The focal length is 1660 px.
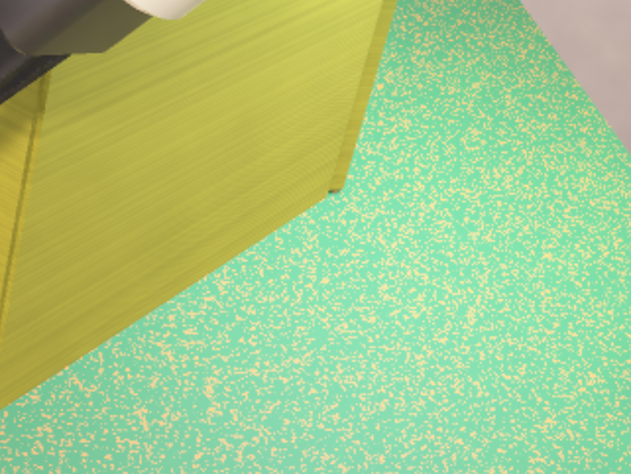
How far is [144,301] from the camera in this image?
33.98 inches

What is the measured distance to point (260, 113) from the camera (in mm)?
881

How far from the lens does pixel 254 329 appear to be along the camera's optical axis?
88.5 cm

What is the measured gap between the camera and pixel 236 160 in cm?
88.3

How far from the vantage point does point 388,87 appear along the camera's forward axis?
3.880ft

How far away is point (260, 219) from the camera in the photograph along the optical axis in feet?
3.113

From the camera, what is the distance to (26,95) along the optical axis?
0.688m

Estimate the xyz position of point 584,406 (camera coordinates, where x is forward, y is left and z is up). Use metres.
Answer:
(0.899, -0.145, -0.091)

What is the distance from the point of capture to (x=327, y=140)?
3.225 feet

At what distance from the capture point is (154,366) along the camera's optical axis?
0.836 metres
